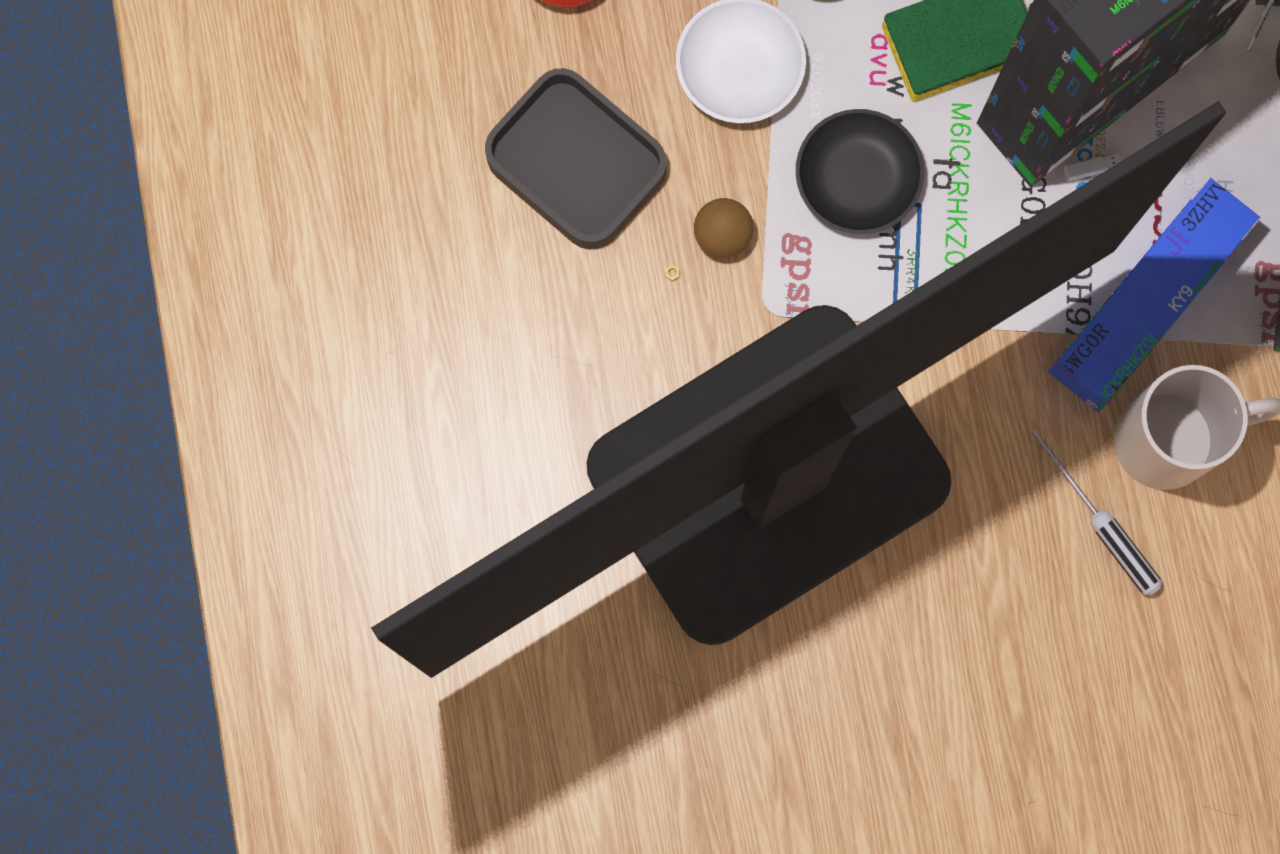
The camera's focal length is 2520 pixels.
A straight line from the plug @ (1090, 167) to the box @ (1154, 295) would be 0.4 feet long.
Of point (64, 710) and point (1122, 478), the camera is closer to point (1122, 478).
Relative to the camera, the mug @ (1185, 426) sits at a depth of 5.9 feet.
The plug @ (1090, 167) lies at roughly 5.9 feet from the camera.
